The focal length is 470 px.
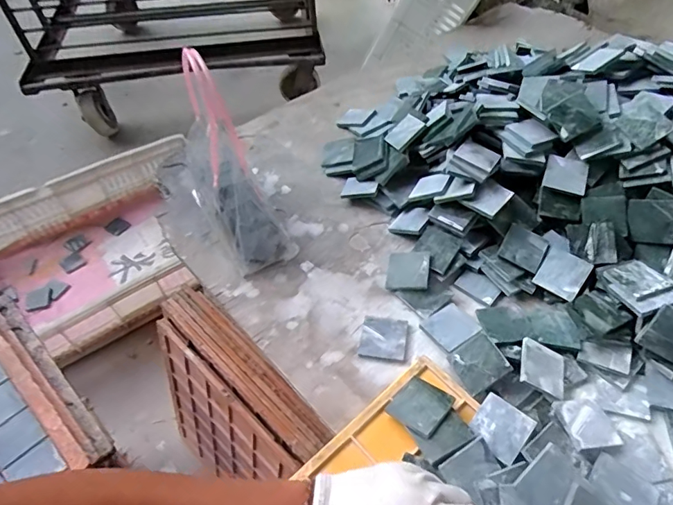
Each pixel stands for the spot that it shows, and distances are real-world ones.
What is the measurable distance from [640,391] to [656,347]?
1.83 inches

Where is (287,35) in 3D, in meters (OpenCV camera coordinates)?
(-0.129, -0.576, 1.275)

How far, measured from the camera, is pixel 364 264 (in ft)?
1.872

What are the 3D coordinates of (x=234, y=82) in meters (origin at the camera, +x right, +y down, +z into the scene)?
(-0.274, -0.461, 1.316)

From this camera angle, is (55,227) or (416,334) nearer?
(416,334)

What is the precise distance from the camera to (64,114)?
110.4 cm

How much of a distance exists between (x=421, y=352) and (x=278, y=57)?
0.965 meters

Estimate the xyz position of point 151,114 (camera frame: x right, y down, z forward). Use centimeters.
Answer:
(-45.0, -33.7, 120.1)

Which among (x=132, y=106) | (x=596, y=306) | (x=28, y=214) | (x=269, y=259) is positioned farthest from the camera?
(x=132, y=106)

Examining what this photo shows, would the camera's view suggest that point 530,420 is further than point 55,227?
No

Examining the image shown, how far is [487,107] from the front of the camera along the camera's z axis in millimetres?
584

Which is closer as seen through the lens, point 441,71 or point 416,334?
point 416,334

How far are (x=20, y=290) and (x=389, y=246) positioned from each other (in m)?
0.840

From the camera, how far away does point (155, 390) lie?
970 mm

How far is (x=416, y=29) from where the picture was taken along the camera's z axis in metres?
0.937

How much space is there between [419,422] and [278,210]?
315mm

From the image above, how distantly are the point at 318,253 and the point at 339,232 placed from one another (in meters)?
0.042

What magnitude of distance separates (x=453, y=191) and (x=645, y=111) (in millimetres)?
237

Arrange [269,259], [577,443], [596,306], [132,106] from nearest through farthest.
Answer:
[577,443]
[596,306]
[269,259]
[132,106]

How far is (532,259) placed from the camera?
1.747 feet

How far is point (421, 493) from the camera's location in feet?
1.024

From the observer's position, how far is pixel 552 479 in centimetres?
37.5

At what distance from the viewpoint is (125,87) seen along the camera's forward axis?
43.05 inches
